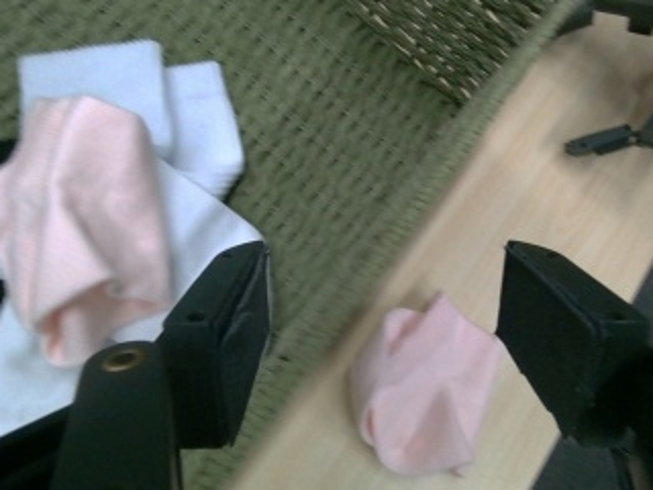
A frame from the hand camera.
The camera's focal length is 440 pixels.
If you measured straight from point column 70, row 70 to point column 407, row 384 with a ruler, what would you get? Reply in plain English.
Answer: Somewhere around 9.5 inches.
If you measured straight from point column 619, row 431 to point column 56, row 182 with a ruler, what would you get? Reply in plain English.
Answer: Somewhere around 7.6 inches.
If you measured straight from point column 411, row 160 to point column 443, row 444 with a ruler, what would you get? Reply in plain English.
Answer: Somewhere around 6.6 inches.
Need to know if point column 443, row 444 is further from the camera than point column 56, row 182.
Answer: yes
